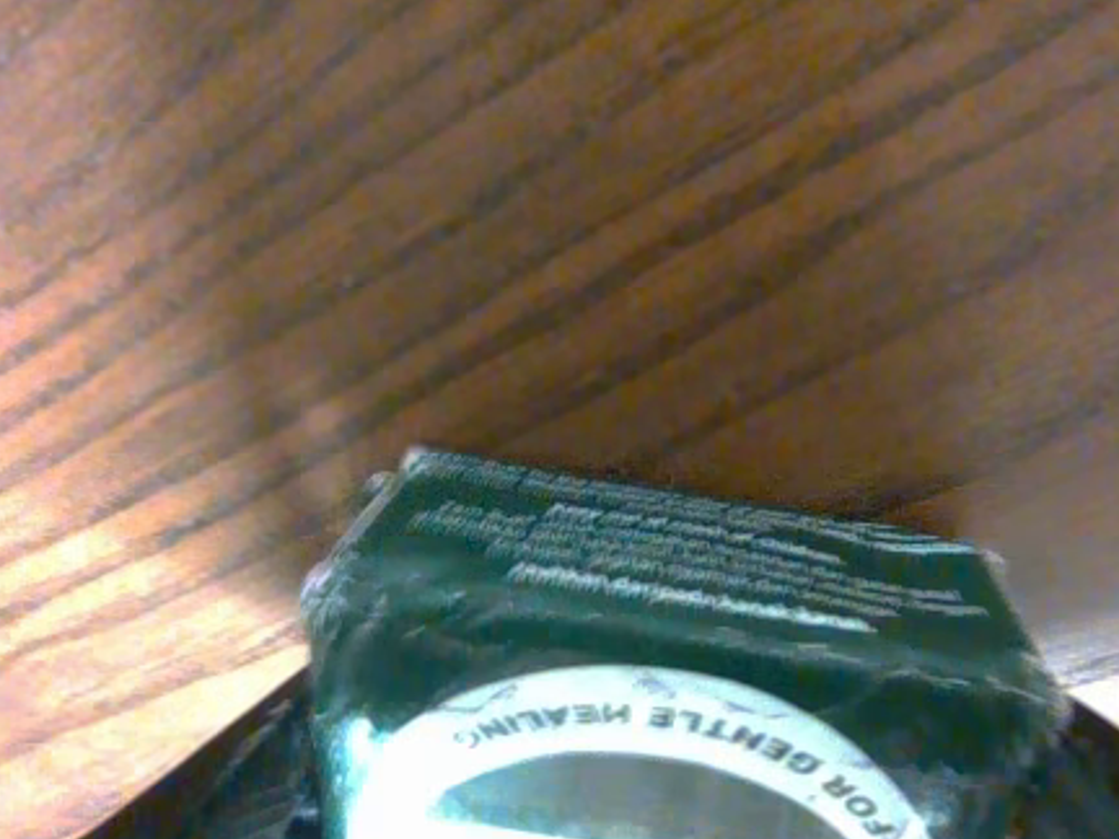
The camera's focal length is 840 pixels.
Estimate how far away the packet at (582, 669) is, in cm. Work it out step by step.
Actual size ≈ 5.9 cm
Edges: (312, 669), (1042, 669)
Size in the image = 1042 - 312 = 730 px
Depth = focal length * actual size / size in the image = 840 * 5.9 / 730 = 6.8 cm
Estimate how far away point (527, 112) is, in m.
0.076
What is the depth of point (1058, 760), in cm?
6.6
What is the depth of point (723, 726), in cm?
6.4
